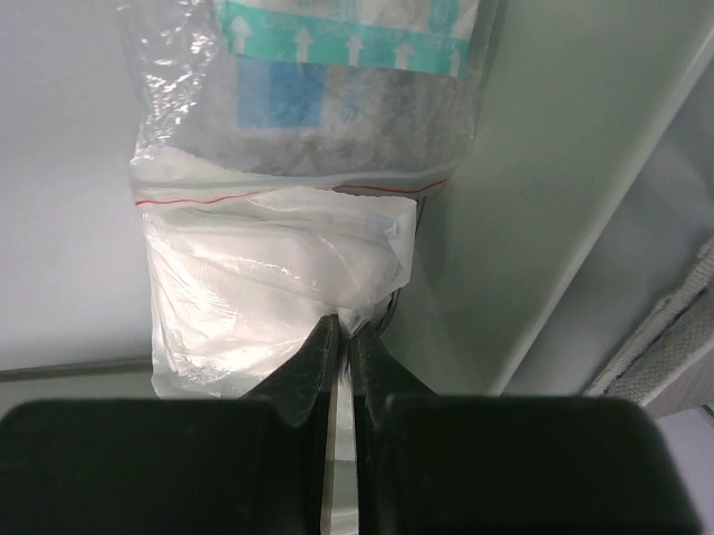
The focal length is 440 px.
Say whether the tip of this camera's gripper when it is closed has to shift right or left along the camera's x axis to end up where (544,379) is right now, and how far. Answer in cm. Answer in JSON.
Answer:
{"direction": "right", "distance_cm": 5.1}

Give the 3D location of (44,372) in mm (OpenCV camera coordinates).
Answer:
(-124, 40, 175)

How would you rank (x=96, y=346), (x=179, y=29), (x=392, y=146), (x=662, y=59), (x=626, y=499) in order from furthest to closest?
1. (x=96, y=346)
2. (x=392, y=146)
3. (x=179, y=29)
4. (x=662, y=59)
5. (x=626, y=499)

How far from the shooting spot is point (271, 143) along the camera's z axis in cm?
11.8

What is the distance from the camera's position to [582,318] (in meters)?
0.096

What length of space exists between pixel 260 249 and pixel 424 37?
0.073 meters

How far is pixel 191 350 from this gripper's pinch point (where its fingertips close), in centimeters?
5.4

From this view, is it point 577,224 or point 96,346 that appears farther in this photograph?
point 96,346

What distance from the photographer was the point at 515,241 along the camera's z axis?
0.339 ft

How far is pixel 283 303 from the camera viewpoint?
5.68 inches

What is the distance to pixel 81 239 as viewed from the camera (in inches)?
5.52

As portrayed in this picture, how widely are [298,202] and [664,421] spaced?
1.497 ft

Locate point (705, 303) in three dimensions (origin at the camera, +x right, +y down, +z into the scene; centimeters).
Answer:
(6.6, 0.6, 8.1)

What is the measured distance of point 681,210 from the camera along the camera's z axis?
0.075 metres

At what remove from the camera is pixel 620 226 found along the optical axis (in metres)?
0.082

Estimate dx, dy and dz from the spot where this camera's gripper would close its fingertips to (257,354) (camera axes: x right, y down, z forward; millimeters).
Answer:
(-30, 11, 3)

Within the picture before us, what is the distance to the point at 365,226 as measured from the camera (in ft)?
0.454

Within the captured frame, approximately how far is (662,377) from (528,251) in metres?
0.039

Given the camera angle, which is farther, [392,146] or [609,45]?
[392,146]

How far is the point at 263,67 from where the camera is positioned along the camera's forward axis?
4.04 inches

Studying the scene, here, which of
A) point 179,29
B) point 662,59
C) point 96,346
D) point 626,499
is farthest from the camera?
point 96,346

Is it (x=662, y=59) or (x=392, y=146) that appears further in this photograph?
(x=392, y=146)

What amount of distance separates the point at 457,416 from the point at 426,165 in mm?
105

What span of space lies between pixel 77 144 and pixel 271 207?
5.6cm

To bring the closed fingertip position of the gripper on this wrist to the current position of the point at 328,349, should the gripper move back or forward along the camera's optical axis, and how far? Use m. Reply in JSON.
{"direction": "back", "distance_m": 0.040}

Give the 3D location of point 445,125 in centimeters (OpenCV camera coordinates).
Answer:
(2.6, -4.1, 12.1)

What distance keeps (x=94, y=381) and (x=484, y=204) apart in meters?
0.166
